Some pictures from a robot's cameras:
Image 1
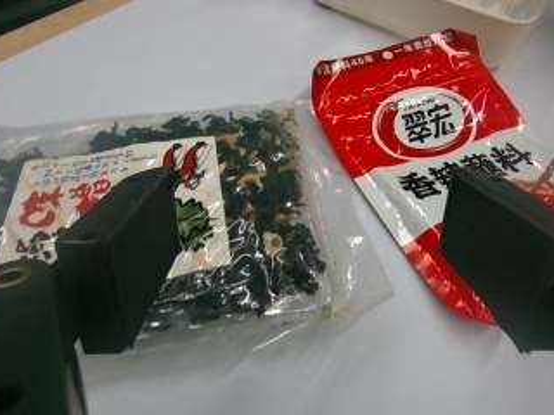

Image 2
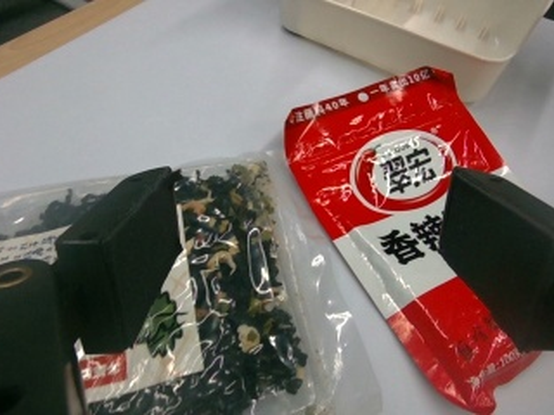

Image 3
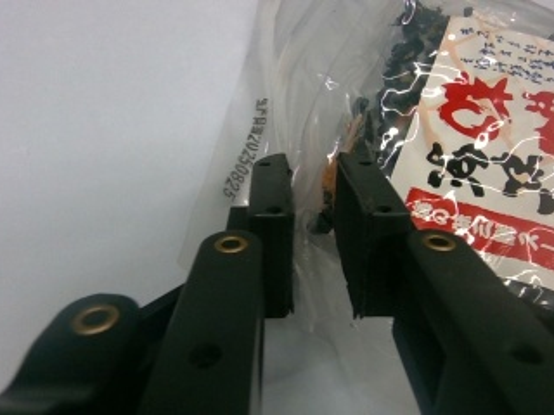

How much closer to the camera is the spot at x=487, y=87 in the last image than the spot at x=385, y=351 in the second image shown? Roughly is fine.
90 mm

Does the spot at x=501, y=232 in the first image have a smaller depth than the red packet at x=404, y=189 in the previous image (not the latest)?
Yes

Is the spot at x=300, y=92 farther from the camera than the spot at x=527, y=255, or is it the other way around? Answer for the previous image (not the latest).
The spot at x=300, y=92

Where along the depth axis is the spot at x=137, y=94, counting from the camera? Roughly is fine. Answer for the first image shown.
309 mm

